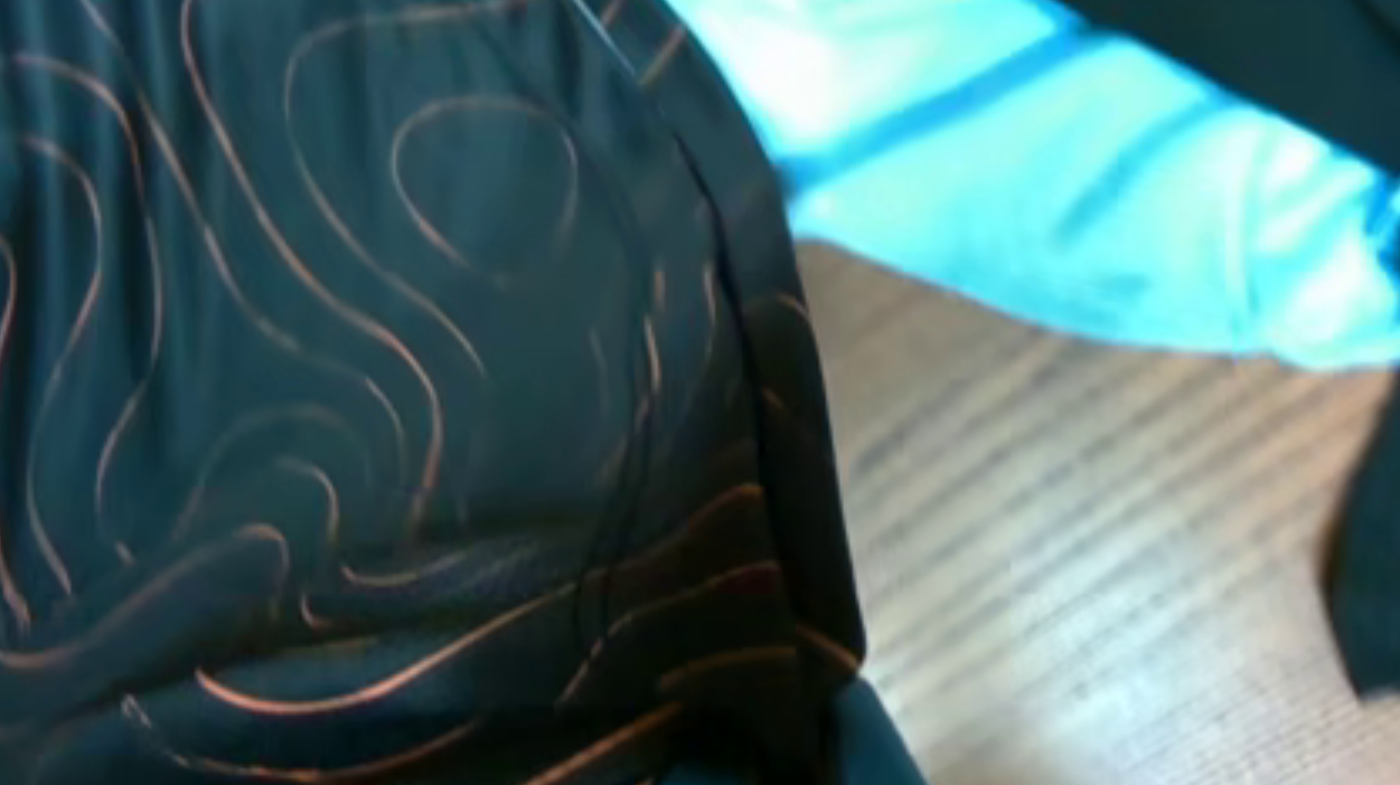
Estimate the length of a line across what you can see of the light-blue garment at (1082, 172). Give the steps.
True size ≈ 6.5 cm
Edge pixels: (1029, 321), (1129, 43)
Size in the image = √((1129 - 1029)² + (321 - 43)²) = 295 px
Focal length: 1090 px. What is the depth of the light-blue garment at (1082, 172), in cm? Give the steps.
Depth = focal length · true size / size in the image = 1090 · 6.5 / 295 = 24.0 cm
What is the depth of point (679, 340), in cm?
24.8
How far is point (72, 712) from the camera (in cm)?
26.9
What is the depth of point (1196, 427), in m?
0.259
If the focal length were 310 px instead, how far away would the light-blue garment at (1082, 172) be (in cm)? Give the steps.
Depth = focal length · true size / size in the image = 310 · 6.5 / 295 = 6.8 cm
